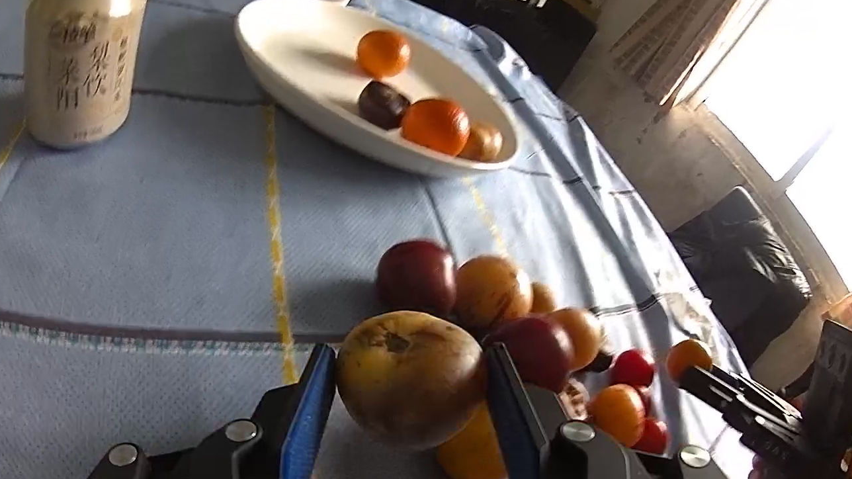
Operator: With respect to the brown round fruit at 408,368, where is the white oval plate at 298,43 in depth from the camera: closer or farther?
Robot: Farther.
Operator: Is the brown round fruit at 408,368 less than 2 cm in width?
Robot: Nope.
Operator: The brown round fruit at 408,368 is the goal: which vertical direction on screen gets the white oval plate at 298,43 there?
Robot: Down.
